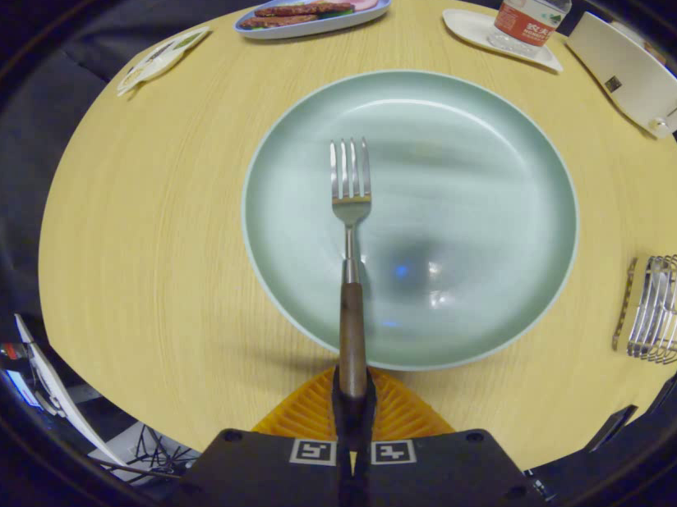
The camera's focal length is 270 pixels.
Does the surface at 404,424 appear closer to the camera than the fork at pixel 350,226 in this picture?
Yes.
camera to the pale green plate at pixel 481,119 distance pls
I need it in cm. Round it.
15 cm.
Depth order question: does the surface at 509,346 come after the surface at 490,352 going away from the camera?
Yes.
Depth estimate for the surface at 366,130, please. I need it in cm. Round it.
16 cm.
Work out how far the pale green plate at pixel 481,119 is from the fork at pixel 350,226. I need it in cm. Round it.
14 cm.
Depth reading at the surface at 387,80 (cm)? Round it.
15 cm.
